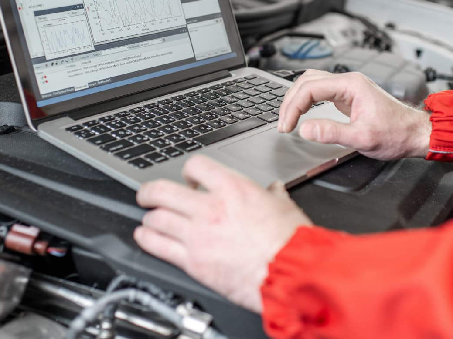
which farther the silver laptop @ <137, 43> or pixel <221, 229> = The silver laptop @ <137, 43>.
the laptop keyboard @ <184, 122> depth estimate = 86.4 cm.
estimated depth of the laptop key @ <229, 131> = 85.3 cm.
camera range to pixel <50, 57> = 86.6 cm.
